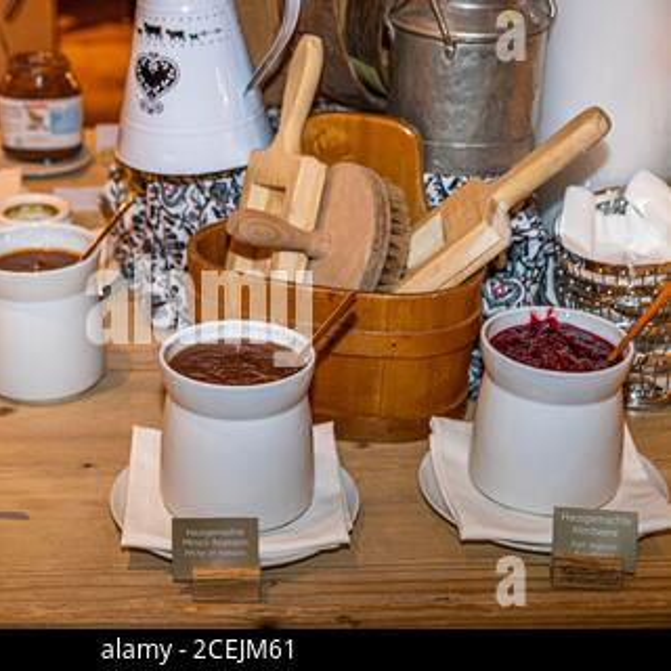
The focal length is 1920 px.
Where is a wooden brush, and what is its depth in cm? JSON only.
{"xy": [286, 168], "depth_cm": 165.8}
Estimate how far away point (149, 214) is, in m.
1.804
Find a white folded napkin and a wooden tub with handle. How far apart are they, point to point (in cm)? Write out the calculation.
White folded napkin: at (271, 544), depth ≈ 143.5 cm
Wooden tub with handle: at (365, 349), depth ≈ 156.4 cm
Gap across the image ≈ 16.6 cm
Depth gap = 156.4 - 143.5 = 12.9 cm
Distance = √(gap across the image² + depth gap²) = √(16.6² + 12.9²) = 21.0 cm
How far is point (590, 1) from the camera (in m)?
1.733
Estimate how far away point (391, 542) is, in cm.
148.6
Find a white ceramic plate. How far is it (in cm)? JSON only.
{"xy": [265, 558], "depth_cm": 143.2}
